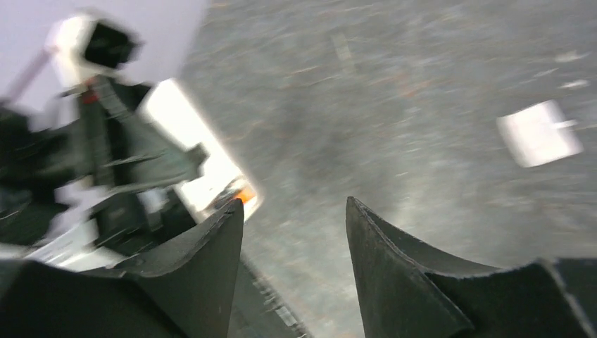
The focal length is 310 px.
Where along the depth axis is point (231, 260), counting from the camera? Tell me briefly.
I'd estimate 11.8 centimetres.

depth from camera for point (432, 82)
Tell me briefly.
Looks like 31.3 centimetres.

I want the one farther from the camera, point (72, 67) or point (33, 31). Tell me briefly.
Looks like point (33, 31).

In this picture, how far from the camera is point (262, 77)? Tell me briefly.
I'd estimate 47.4 centimetres.

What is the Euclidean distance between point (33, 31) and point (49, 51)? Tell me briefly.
Around 3.5 centimetres, point to point.

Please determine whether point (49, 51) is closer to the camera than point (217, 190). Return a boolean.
false

